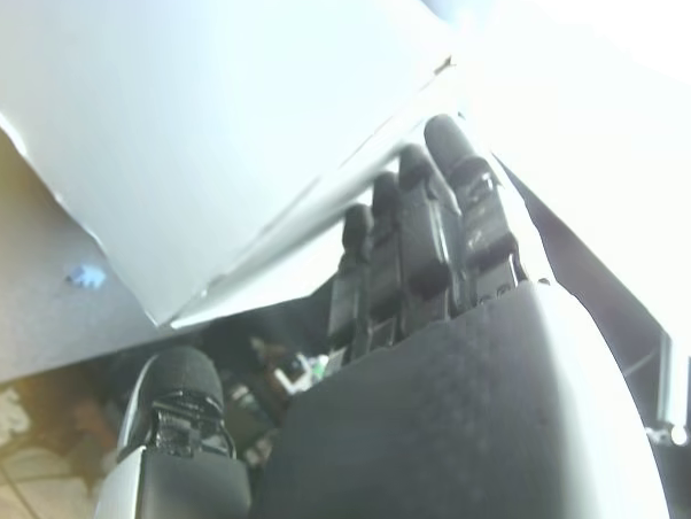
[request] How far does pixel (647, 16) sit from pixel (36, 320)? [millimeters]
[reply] 563 millimetres
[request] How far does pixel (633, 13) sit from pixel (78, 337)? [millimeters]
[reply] 613 millimetres
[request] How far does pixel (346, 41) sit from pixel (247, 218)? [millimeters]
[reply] 66 millimetres
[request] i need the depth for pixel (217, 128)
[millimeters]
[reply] 135 millimetres
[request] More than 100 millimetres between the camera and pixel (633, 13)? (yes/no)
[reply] yes
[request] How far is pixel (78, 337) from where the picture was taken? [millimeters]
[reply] 469 millimetres
